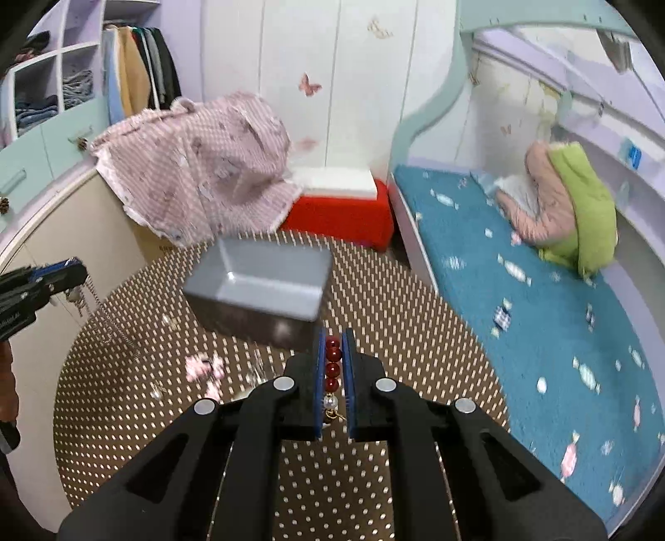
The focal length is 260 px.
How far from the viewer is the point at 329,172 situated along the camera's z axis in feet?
4.518

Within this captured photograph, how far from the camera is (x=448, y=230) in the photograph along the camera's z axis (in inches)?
37.49

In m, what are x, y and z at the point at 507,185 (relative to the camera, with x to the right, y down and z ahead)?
(0.922, -0.449, 1.065)

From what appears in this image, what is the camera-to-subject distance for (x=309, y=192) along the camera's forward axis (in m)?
1.241

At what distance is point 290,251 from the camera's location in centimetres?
28.6

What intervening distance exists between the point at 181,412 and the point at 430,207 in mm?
1145

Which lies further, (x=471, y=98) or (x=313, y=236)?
(x=471, y=98)

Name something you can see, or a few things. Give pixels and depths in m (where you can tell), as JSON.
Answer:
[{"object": "open grey box", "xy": [261, 286], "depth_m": 0.323}, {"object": "red bead bracelet", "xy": [332, 366]}]

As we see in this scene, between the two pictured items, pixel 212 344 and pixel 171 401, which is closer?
pixel 171 401

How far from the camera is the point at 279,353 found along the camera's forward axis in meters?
0.259

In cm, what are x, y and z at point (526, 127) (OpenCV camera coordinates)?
(126.4, -93.0, 111.2)

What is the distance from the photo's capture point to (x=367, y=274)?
350mm

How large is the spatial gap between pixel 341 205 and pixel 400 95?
28.26 inches

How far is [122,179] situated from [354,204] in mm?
1055

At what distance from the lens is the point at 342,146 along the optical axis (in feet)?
4.444

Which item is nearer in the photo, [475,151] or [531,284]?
[531,284]

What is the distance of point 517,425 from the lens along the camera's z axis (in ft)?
1.328

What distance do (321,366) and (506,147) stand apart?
1817 millimetres
